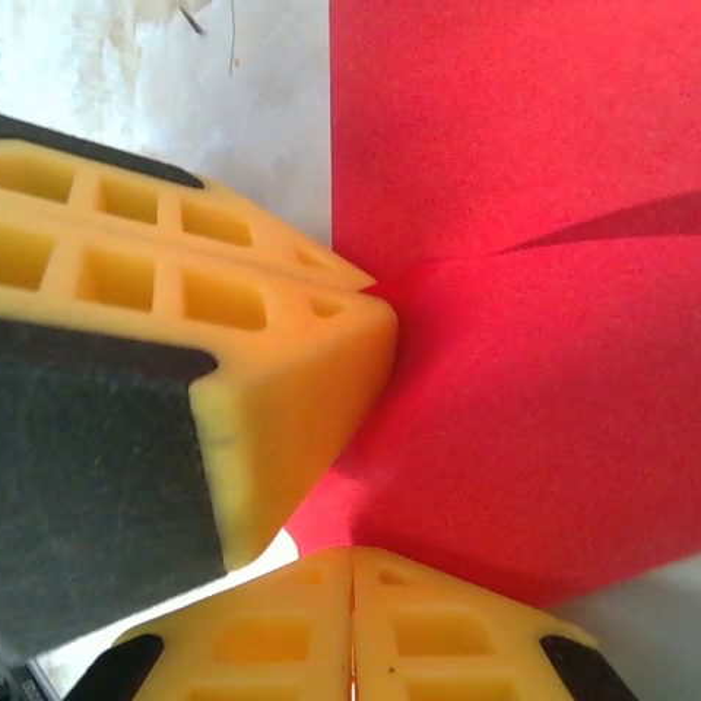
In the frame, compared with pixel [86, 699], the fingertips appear higher.
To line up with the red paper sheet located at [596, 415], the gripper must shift right.
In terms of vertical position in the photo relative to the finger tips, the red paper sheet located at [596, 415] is further up.
